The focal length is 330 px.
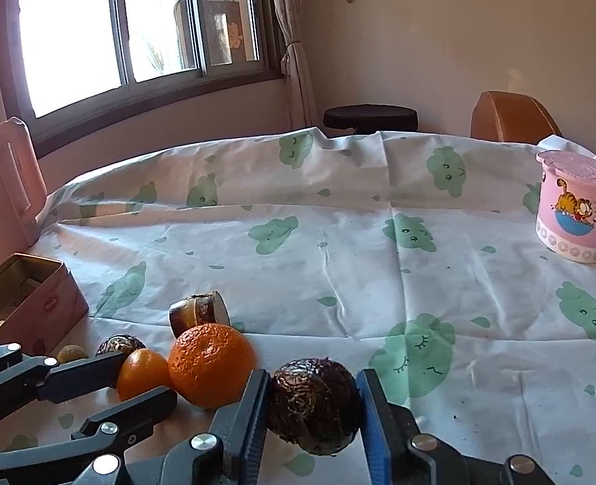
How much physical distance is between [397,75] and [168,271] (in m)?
2.337

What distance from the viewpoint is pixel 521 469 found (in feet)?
0.169

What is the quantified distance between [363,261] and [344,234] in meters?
0.047

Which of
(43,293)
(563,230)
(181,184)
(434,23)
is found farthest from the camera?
(434,23)

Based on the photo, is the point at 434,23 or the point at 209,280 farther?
the point at 434,23

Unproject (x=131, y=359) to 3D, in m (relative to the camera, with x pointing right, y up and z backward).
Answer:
(-0.091, -0.059, -0.155)

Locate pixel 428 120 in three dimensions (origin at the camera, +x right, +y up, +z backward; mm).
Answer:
(915, 905, -2149)

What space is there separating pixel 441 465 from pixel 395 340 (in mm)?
123

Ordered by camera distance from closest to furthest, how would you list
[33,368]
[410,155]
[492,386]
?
[33,368]
[492,386]
[410,155]

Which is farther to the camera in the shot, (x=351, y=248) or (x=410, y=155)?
(x=410, y=155)

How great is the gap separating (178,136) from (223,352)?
162.1 centimetres

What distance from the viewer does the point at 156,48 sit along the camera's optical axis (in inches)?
55.01

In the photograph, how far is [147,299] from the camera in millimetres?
246

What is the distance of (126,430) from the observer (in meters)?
0.108

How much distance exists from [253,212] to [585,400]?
33.5cm

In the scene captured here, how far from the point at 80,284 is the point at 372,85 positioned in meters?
2.390

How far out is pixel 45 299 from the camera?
20.3 centimetres

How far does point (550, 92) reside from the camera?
1585 millimetres

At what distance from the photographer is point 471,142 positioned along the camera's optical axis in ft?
1.149

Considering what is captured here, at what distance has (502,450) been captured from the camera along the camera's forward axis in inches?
4.34

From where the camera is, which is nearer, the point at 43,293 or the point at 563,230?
the point at 43,293

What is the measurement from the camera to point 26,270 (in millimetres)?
285

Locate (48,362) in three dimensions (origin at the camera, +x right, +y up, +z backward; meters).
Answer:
(-0.126, -0.054, -0.123)
